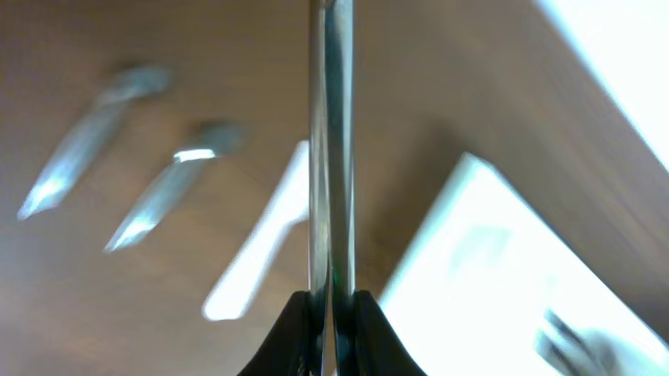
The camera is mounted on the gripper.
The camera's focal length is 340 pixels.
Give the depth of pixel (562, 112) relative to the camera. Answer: 17.6 inches
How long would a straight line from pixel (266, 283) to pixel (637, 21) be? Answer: 20.0 inches
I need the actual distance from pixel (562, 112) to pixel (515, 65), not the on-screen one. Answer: 3.8 inches
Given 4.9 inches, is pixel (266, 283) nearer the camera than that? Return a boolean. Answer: false
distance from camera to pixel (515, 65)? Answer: 16.5 inches
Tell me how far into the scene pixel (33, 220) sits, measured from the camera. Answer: 9.5 inches
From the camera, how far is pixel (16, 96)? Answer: 9.5 inches
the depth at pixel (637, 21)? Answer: 15.5 inches
